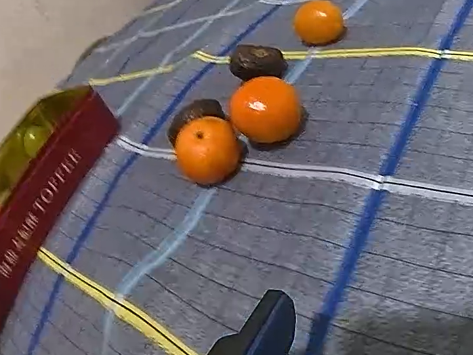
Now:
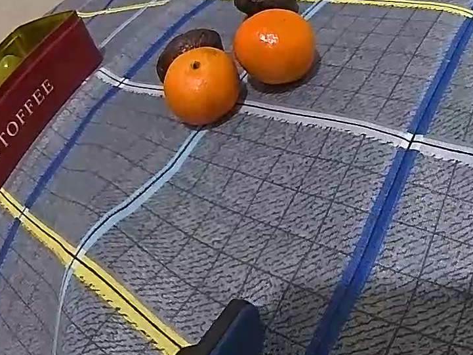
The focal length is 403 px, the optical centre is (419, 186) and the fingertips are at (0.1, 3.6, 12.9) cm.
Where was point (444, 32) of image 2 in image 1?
[412, 76]
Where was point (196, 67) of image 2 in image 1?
[200, 136]
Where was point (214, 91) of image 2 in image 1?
[218, 155]
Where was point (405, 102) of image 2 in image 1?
[376, 147]
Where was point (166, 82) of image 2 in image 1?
[178, 148]
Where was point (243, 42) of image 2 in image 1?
[236, 111]
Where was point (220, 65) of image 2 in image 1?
[221, 132]
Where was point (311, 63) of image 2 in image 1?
[299, 121]
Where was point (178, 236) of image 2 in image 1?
[198, 279]
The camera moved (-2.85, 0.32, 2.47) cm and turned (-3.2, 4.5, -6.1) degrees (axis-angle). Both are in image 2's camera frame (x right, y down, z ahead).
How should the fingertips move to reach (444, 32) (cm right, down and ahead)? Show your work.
Match in image 1: (412, 76)
Lens distortion: small
With the camera's turn undone = (412, 76) rotated by (3.2, -4.5, 6.1) degrees = (393, 49)
Parallax in x = 393 - 444 = -51 px
Pixels from centre = 393 - 419 = -26 px
Depth = (focal length · move right - pixels from centre · move ahead) / parallax = (403 · (-2.85) - (-26) · 2.47) / (-51) = (-1148.55 - (-64.22)) / (-51) = -1084.33 / (-51) = 21.3 cm
Right of the camera ≈ 1.4 cm
Down from the camera ≈ -8.6 cm
From the fingertips = (right, down, depth) - fingertips = (1.4, -8.6, 21.3) - (0.1, 3.6, 12.9) = (1.3, -12.2, 8.4) cm
Would closing now pinch that exact spot? no
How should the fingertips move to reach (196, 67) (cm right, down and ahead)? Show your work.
Match in image 1: (200, 136)
Lens distortion: noticeable, but triangulation still works here
With the camera's turn undone = (200, 136) rotated by (3.2, -4.5, 6.1) degrees = (163, 84)
Parallax in x = 163 - 196 = -33 px
Pixels from centre = 163 - 419 = -256 px
Depth = (focal length · move right - pixels from centre · move ahead) / parallax = (403 · (-2.85) - (-256) · 2.47) / (-33) = (-1148.55 - (-632.32)) / (-33) = -516.23 / (-33) = 15.6 cm
Right of the camera ≈ -10.0 cm
Down from the camera ≈ -5.4 cm
From the fingertips = (right, down, depth) - fingertips = (-10.0, -5.4, 15.6) - (0.1, 3.6, 12.9) = (-10.1, -9.0, 2.7) cm
Would closing now pinch that exact spot? no
